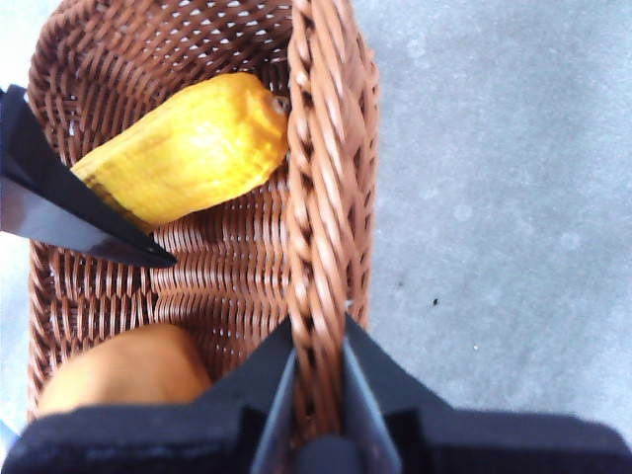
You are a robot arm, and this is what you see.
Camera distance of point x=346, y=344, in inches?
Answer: around 4.3 in
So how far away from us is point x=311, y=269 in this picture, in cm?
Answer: around 10.6 cm
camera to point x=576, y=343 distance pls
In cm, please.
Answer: around 25.1 cm
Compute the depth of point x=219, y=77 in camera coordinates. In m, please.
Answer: around 0.169 m
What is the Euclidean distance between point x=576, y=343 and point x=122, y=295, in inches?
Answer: around 9.8 in
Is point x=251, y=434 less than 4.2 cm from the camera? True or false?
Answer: false
